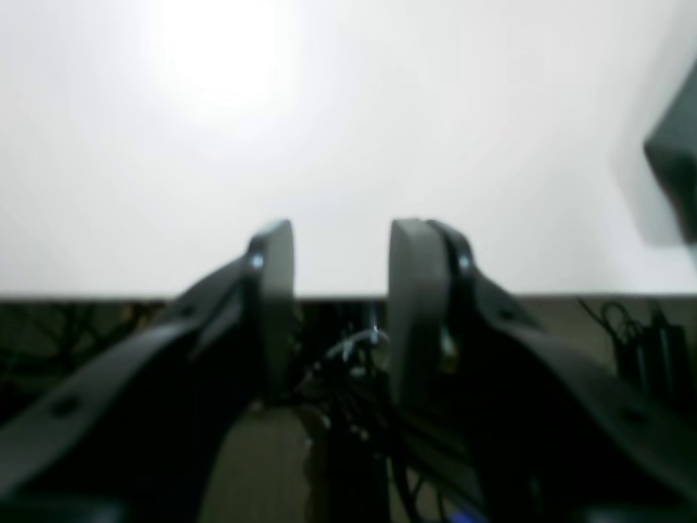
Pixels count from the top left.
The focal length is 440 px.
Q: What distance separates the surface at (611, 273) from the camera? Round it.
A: 23 centimetres from the camera.
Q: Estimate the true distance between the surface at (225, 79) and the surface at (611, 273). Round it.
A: The distance is about 21 centimetres.
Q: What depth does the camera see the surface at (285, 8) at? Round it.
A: Maybe 20 centimetres.
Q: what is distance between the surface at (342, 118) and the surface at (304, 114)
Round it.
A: About 2 centimetres.
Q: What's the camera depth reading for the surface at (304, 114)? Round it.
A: Around 20 centimetres.
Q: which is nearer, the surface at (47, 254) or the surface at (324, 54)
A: The surface at (47, 254) is closest.
